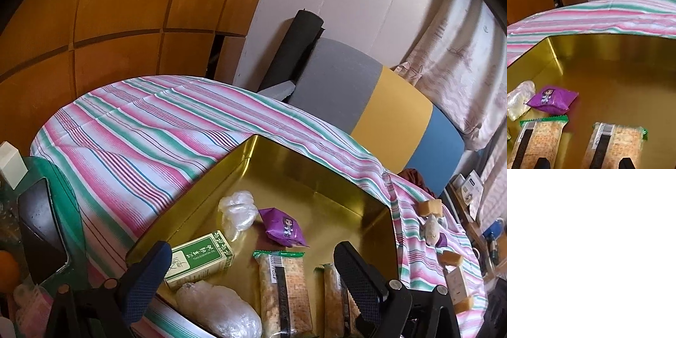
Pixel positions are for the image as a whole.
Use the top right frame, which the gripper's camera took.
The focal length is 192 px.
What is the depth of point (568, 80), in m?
0.309
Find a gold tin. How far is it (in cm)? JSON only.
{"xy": [620, 43], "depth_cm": 28.3}
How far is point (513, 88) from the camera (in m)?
0.313
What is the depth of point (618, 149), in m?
0.172
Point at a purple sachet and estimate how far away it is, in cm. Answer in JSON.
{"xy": [553, 99], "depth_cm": 23.0}
